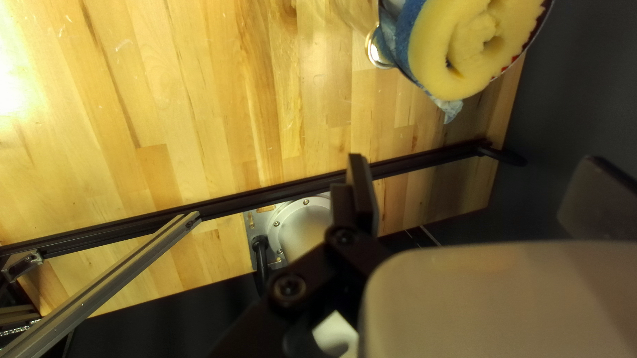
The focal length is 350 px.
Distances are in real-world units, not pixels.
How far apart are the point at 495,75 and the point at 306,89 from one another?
238 mm

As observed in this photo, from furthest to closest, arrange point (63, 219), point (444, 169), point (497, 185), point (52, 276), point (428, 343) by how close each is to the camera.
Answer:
1. point (497, 185)
2. point (444, 169)
3. point (52, 276)
4. point (63, 219)
5. point (428, 343)

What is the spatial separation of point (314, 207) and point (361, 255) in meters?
0.414

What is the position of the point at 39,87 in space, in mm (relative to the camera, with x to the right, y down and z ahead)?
(-286, -94, 359)

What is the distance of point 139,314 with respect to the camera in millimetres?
769

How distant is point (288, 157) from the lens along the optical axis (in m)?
0.499

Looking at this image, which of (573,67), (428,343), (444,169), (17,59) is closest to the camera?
(428,343)

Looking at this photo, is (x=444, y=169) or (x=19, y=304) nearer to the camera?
(x=19, y=304)

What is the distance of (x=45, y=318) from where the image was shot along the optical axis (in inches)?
13.02

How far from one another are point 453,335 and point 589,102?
1.881ft

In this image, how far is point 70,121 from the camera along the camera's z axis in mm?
383

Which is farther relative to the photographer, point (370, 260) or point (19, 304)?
point (19, 304)

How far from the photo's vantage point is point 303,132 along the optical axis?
487 mm

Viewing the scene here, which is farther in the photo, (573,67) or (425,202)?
(425,202)

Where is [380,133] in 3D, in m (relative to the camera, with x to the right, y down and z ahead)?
(0.094, -0.069, 0.531)

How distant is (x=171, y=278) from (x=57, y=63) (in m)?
0.325

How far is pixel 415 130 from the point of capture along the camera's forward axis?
1.806 ft

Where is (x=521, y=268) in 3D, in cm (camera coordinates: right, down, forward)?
(4.2, 1.8, 7.3)

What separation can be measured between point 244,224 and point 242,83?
212 mm

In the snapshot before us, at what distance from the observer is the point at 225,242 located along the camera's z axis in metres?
0.533

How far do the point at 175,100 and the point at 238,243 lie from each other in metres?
0.237

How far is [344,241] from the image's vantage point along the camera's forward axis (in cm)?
10.1

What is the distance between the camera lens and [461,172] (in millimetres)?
630
